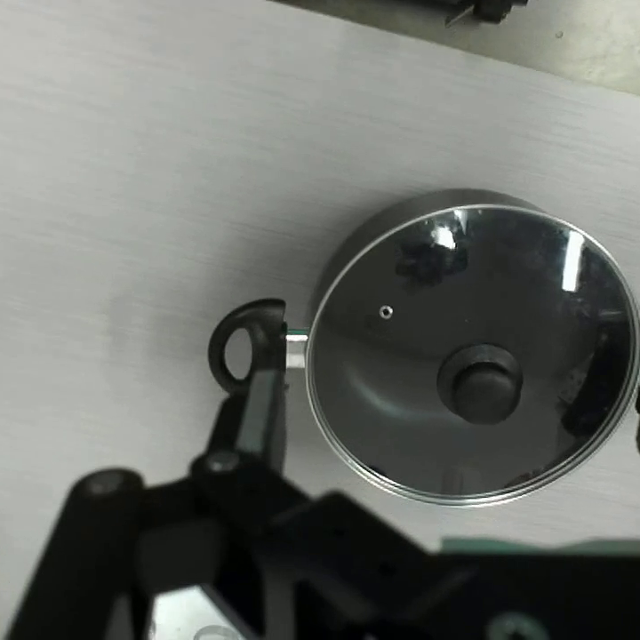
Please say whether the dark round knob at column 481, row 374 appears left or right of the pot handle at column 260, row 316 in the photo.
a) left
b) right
b) right
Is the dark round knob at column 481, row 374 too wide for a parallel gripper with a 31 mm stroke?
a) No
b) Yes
b) Yes
